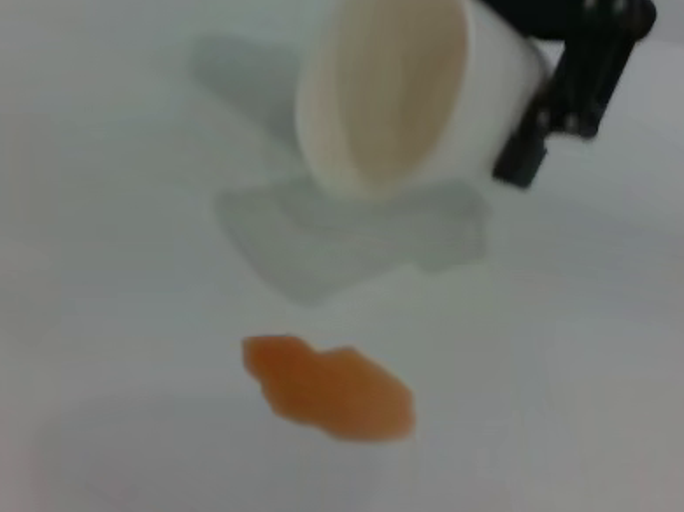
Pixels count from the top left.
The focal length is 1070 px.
**Please tell me the depth of pixel (263, 318) as seen from the camera. Tell me briefly.**
37 cm.

**At which pixel can you see the stain, and how far away, in centimetres?**
(330, 390), 36 cm

